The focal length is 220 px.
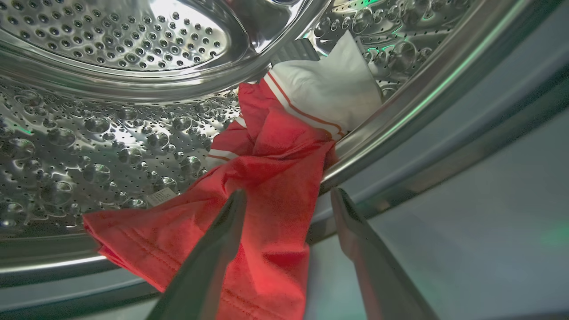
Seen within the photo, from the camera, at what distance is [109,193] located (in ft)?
0.789

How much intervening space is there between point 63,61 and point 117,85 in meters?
0.065

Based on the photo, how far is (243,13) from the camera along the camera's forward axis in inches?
11.06

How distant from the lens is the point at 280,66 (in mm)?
254

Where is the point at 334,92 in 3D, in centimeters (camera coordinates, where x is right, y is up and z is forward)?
(5.0, 7.9, 21.7)

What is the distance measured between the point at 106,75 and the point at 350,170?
372mm

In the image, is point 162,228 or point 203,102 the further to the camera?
point 203,102

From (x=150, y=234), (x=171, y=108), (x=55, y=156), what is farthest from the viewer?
(x=171, y=108)

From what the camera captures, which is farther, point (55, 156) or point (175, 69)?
point (175, 69)

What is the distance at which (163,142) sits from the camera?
0.950 feet

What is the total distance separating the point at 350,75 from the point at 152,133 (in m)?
0.264

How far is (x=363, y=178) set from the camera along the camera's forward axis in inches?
4.73

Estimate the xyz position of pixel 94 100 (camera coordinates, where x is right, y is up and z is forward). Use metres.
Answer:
(-0.266, 0.099, 0.290)

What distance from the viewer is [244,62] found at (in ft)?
1.091

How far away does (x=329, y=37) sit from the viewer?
0.855 feet

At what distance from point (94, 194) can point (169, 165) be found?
3.29 inches

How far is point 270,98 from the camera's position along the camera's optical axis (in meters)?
0.245
